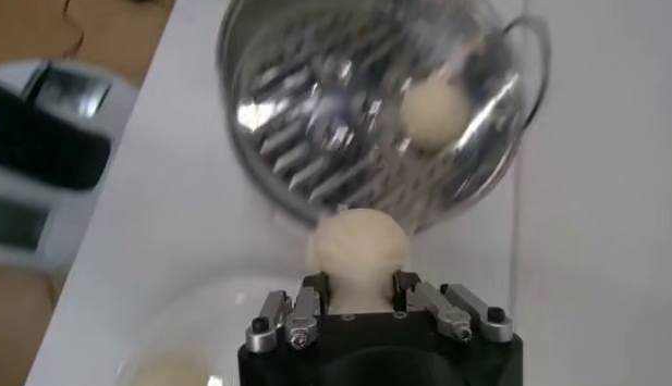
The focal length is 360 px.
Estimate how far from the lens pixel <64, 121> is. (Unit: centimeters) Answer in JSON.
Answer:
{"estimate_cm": 87.6}
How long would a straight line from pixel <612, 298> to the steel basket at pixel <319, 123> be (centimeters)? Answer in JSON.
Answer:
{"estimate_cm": 57.2}
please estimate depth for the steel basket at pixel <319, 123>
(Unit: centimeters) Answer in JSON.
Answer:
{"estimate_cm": 39.0}
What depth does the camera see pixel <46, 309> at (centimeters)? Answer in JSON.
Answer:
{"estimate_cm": 104.1}
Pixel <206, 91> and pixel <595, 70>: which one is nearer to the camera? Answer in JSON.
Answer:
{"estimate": "pixel <206, 91>"}
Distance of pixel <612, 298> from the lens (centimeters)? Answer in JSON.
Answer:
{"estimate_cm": 57.9}
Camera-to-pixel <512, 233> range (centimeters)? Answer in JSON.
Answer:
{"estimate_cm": 57.5}
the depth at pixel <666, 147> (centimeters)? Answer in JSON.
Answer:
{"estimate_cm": 68.7}
